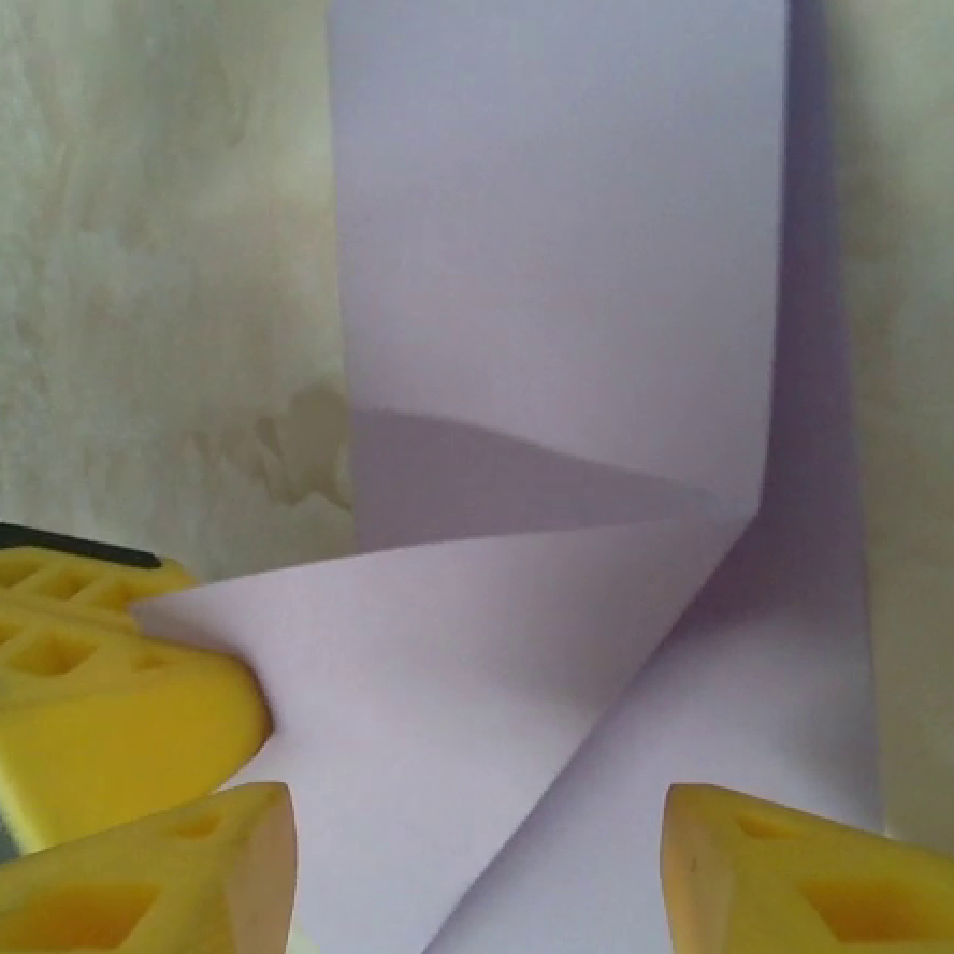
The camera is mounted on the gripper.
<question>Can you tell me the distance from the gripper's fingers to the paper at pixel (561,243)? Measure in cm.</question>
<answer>Something like 8.2 cm.</answer>
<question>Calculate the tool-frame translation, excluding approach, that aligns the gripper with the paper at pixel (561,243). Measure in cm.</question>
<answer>Go 1.2 cm to the right and 5.3 cm up.</answer>
